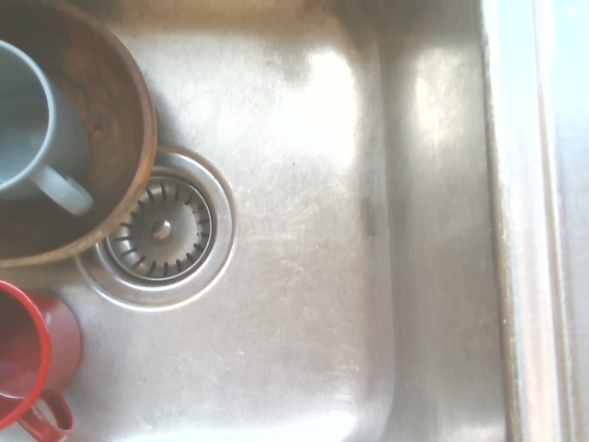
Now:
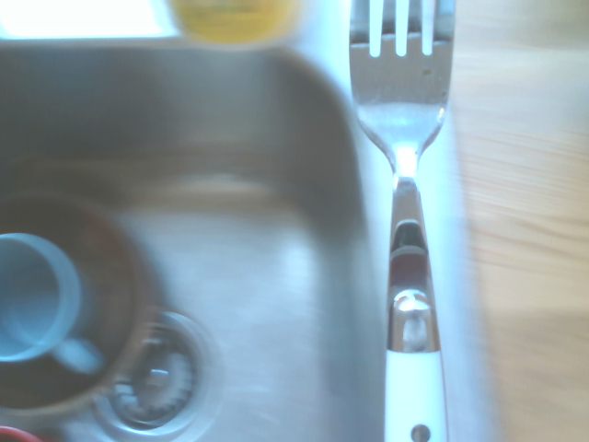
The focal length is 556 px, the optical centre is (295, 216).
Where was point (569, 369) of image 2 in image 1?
out of view
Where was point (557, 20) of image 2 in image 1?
out of view
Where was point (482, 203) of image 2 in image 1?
out of view
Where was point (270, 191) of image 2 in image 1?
out of view
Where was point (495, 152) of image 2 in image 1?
out of view
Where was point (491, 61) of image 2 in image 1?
out of view
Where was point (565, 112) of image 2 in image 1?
out of view
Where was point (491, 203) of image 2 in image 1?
out of view
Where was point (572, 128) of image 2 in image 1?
out of view
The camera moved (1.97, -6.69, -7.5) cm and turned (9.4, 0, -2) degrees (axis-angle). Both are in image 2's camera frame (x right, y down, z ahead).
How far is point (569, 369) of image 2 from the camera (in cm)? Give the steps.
Match in image 1: out of view, so can't triangulate
Depth by eye ≈ 35.7 cm
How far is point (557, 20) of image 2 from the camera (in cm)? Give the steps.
Match in image 1: out of view, so can't triangulate
Depth by eye ≈ 41.5 cm
